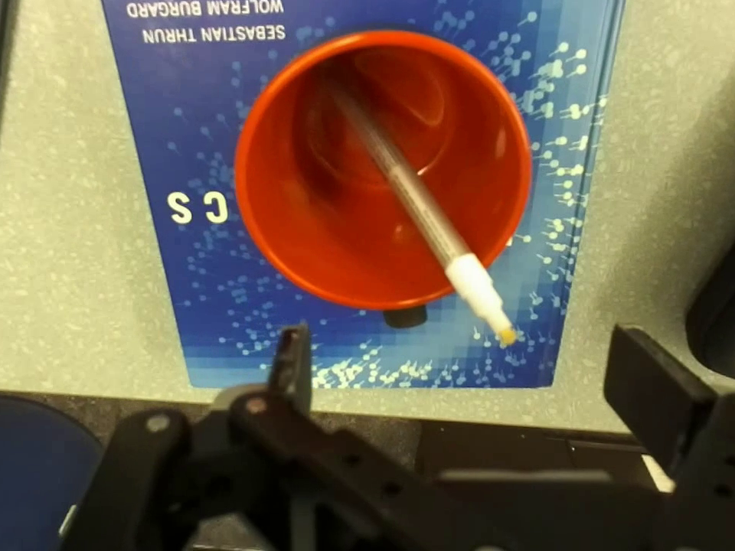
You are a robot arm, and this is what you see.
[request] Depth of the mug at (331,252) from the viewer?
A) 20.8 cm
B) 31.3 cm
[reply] A
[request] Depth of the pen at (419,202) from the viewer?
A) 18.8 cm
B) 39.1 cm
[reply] A
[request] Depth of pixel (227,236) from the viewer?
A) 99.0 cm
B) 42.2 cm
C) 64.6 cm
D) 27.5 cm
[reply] D
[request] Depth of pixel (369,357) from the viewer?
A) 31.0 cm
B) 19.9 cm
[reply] A
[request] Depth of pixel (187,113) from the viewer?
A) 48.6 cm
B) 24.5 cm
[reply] B
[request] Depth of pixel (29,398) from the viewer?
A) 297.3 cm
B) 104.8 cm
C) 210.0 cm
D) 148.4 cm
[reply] D
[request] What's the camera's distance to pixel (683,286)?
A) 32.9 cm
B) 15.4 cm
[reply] A
